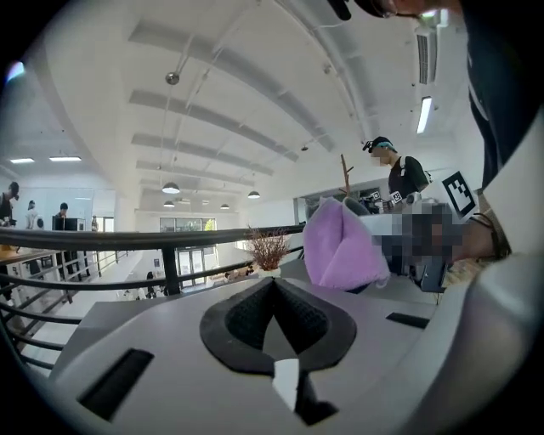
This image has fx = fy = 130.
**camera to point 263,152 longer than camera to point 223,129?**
Yes.

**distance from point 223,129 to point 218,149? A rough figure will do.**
Around 4 ft, point to point.

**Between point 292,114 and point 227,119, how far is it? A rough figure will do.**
Somewhere around 6 ft.

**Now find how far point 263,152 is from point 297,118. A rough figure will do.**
Approximately 7 ft.

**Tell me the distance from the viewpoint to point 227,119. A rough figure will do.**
I'd estimate 9 ft.

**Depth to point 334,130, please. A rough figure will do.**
Maybe 11 ft.

